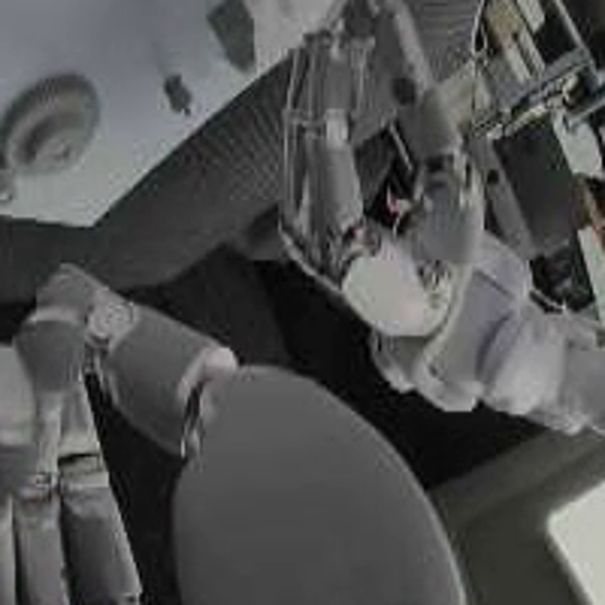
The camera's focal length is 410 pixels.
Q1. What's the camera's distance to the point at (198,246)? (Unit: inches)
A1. approx. 26.8 inches

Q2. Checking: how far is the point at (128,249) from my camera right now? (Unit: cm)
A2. approx. 47.9 centimeters

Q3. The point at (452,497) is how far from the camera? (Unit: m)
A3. approx. 2.652 meters

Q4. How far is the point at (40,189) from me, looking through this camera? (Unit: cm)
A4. approx. 24.0 centimeters

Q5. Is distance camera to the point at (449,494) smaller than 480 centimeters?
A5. yes

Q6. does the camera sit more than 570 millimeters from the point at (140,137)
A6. no

